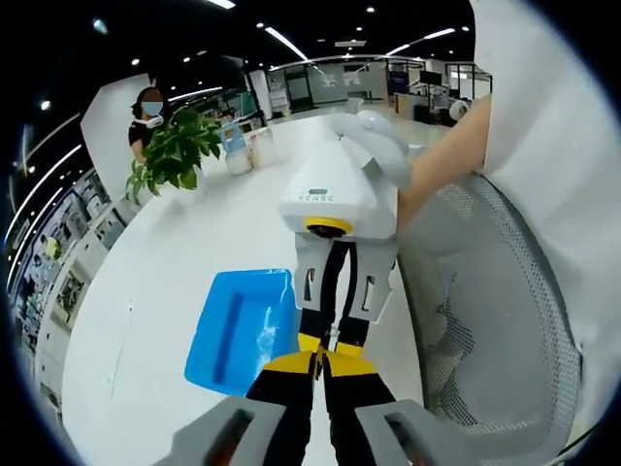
viewer distance to the container at x=238, y=326 (metres) = 0.27
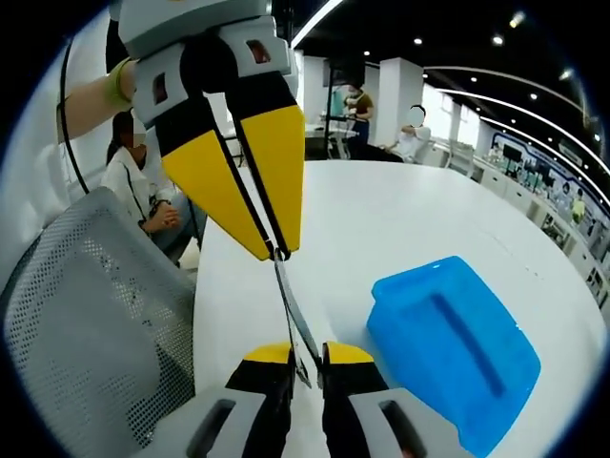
viewer distance to the blue container at x=457, y=334 (metres) = 0.15
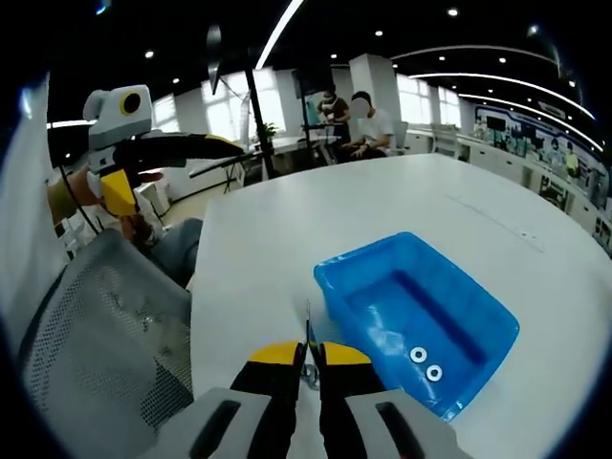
viewer distance to the blue container at x=382, y=276 (metres) = 0.22
